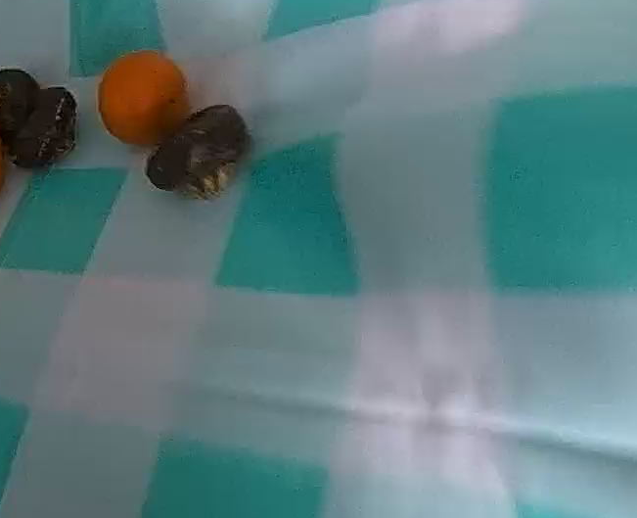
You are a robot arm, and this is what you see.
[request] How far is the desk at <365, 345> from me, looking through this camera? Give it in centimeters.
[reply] about 19.0 centimeters
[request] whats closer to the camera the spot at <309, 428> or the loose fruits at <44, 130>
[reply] the spot at <309, 428>
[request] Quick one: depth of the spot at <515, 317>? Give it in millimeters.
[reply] about 144 millimeters
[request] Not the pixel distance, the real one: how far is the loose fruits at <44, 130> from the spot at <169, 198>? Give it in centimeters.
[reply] about 7.4 centimeters
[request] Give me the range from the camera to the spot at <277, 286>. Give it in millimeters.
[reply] about 210 millimeters
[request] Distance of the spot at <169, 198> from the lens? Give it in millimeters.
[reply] about 242 millimeters
